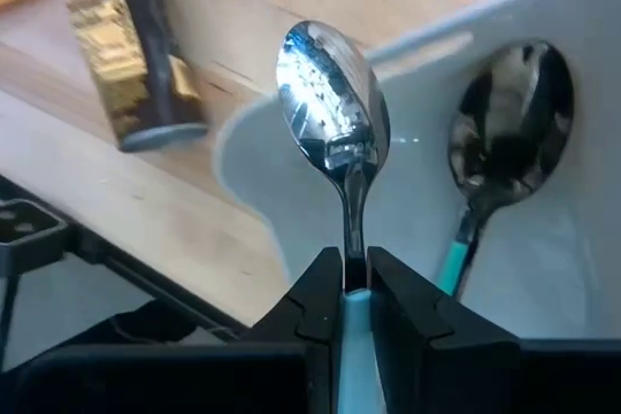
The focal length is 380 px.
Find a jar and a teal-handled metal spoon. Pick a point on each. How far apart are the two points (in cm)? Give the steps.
Jar: at (137, 75), depth ≈ 18.6 cm
Teal-handled metal spoon: at (332, 104), depth ≈ 9.9 cm
Difference in the image plane ≈ 10.3 cm
Depth difference = 18.6 - 9.9 = 8.7 cm
Straight-line distance = sqrt(difference in the image plane^2 + depth difference^2) = sqrt(10.3^2 + 8.7^2) = 13.5 cm
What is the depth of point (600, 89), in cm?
16.5
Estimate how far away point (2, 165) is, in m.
0.29
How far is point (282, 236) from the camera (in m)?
0.23
